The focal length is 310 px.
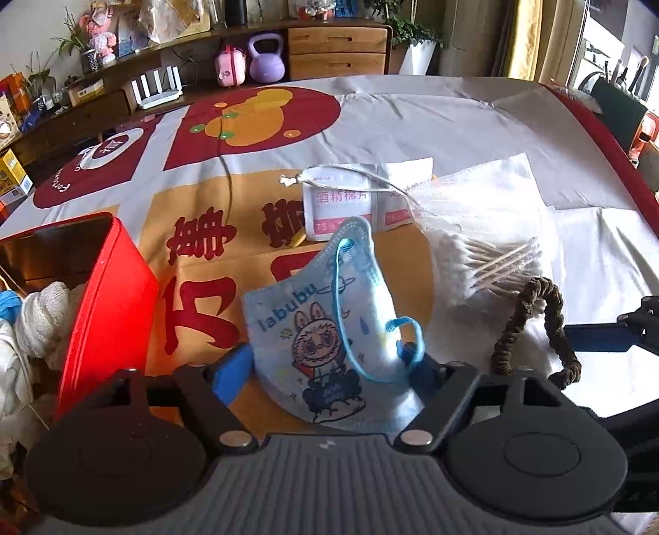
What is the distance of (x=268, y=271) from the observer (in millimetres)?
192

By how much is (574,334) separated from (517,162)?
0.466 ft

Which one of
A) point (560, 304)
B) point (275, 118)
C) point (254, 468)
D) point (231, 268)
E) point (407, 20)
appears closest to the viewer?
point (254, 468)

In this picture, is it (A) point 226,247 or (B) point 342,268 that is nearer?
(B) point 342,268

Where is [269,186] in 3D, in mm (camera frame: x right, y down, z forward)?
(-49, -75, 253)

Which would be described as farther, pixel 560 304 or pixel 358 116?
pixel 358 116

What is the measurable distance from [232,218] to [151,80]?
1.64 metres

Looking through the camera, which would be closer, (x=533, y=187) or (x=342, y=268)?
(x=342, y=268)

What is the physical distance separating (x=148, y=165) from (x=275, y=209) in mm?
182

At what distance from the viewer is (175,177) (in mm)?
268

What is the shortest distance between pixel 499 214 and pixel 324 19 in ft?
5.24

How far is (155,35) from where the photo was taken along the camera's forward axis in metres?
1.05

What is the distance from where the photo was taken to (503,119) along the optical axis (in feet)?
1.25

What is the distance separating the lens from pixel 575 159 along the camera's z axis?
31.4 centimetres

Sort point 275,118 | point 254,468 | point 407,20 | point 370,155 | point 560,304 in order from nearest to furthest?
point 254,468, point 560,304, point 370,155, point 275,118, point 407,20

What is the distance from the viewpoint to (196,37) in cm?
109.3

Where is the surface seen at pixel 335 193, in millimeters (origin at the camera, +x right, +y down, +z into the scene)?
(5, -50, 188)

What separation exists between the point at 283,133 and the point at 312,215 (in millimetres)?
172

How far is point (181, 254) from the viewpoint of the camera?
7.84 inches

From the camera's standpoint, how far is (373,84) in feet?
1.40

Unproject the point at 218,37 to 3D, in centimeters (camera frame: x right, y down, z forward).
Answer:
(-51.7, -113.4, 108.3)

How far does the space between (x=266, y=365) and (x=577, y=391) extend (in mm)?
193

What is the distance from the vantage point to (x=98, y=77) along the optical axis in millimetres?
1022
